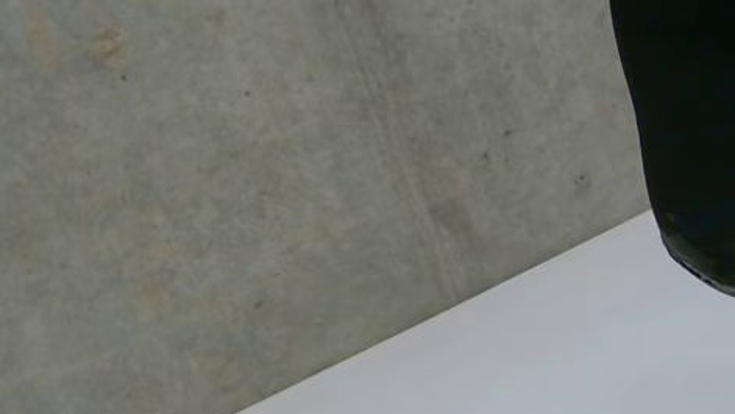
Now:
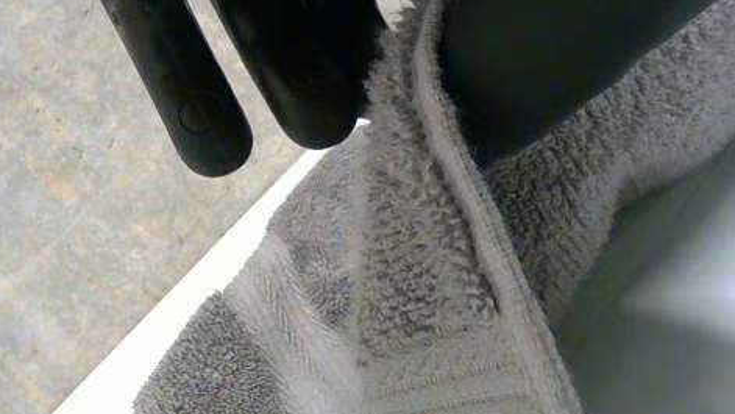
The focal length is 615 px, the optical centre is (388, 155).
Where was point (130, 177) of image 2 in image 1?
[206, 314]
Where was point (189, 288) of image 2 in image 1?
out of view
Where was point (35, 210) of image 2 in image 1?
[112, 313]
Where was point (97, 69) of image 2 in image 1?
[221, 208]
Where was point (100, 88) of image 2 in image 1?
[217, 225]
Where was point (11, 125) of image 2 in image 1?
[127, 232]
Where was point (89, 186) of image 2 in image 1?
[168, 309]
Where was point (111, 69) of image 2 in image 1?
[233, 212]
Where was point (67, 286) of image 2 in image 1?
[107, 393]
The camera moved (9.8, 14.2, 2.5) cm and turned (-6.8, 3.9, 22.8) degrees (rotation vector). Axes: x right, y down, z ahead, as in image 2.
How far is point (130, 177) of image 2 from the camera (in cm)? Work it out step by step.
Same point in image 1: (206, 314)
Lens distortion: small
Without the rotation = (206, 314) rotated by (6.8, -3.9, -22.8) degrees = (228, 307)
Disparity in y = 307 - 177 = 130 px
Pixels from centre = 307 - 155 = 152 px
Depth = (focal length * move down - pixels from centre * move ahead) / disparity = (615 * 14.2 - 152 * 2.5) / 130 = (8733 - 380) / 130 = 8353 / 130 = 64.3 cm
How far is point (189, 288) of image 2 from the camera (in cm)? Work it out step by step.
Same point in image 1: out of view, so can't triangulate
Estimated depth ≈ 63.3 cm
